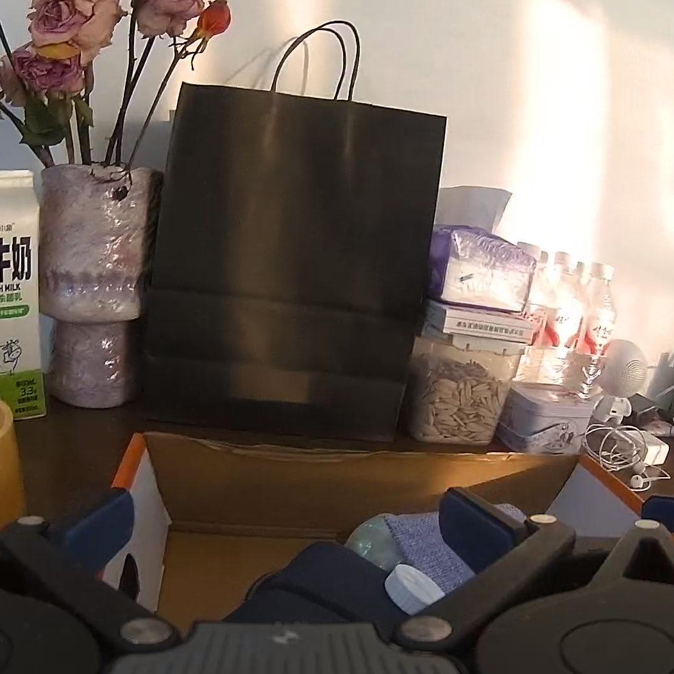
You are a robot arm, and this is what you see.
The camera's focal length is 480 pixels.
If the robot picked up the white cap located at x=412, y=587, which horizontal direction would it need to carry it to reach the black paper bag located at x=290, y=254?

left

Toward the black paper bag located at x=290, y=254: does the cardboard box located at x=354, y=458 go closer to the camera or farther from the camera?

farther

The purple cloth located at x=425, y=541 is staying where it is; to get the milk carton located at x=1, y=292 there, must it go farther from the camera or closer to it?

closer

